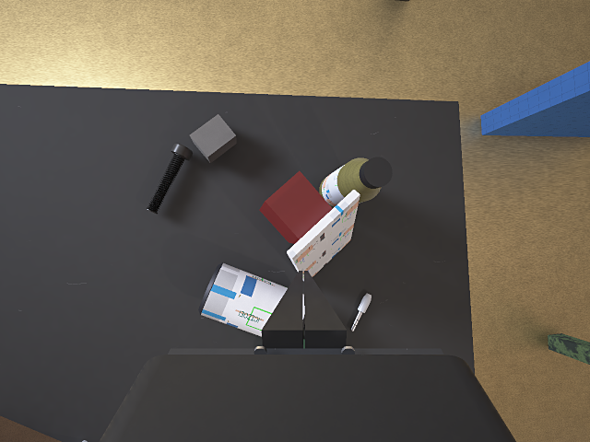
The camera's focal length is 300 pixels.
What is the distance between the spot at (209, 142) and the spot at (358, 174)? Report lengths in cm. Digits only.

19.0

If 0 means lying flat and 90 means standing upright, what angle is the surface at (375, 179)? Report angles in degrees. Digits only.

0

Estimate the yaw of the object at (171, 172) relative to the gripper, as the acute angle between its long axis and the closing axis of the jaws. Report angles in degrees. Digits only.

65

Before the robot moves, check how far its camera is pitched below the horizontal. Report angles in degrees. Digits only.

80

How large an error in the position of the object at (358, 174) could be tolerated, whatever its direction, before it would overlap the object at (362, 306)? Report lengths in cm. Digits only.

12.8

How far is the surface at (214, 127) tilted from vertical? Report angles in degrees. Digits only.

90

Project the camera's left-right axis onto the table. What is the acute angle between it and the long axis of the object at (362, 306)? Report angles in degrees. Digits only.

62

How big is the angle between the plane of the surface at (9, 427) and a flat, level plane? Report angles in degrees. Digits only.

90

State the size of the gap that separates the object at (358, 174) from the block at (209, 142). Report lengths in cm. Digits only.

13.0

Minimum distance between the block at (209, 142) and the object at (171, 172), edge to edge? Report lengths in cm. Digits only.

0.9

